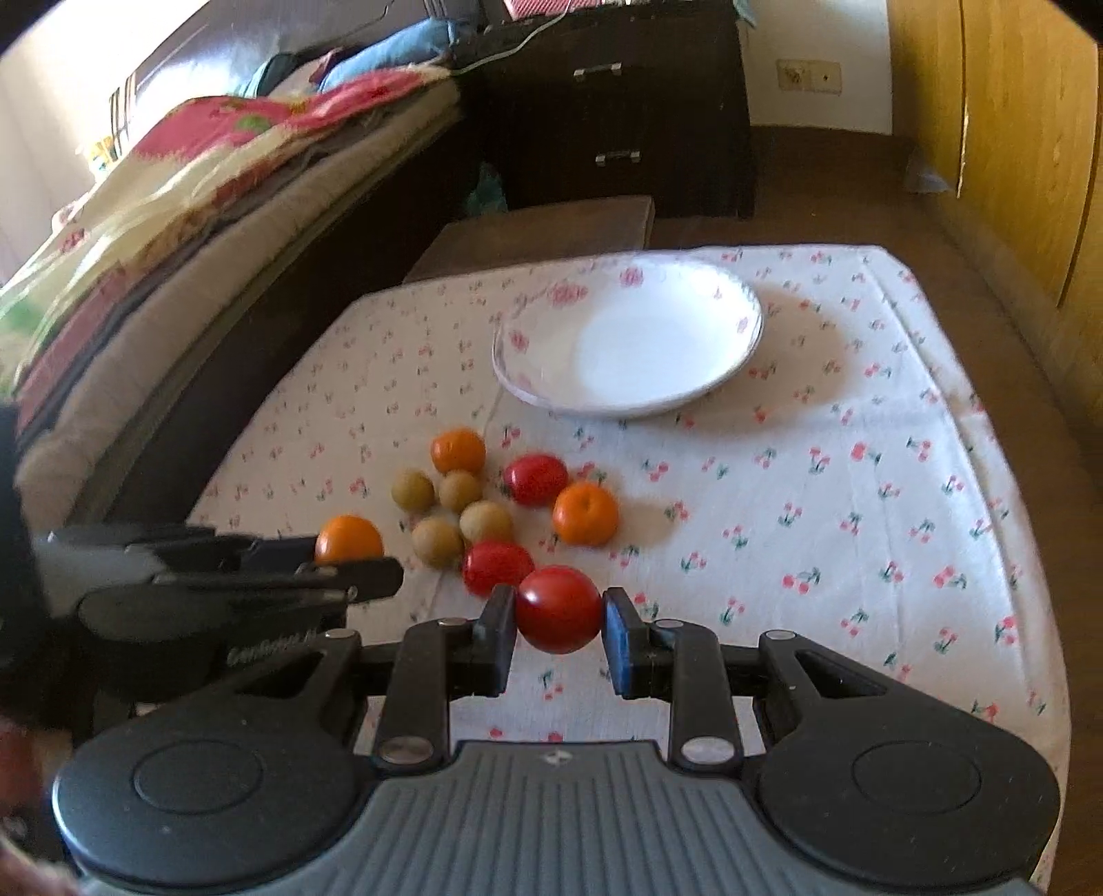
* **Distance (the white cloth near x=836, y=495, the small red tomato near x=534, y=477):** 7 in.
